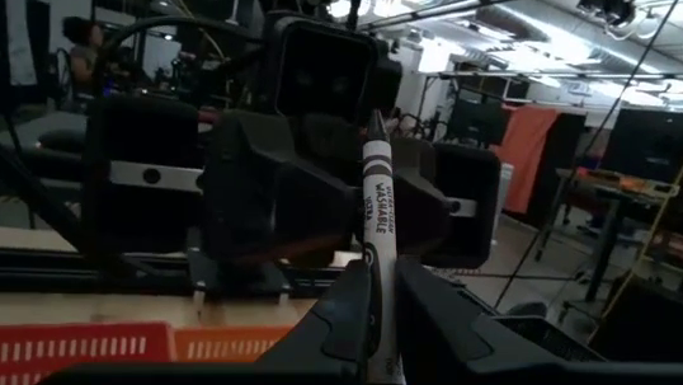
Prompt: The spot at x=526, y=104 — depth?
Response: 5031mm

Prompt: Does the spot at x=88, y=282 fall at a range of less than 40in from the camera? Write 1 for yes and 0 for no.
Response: 1

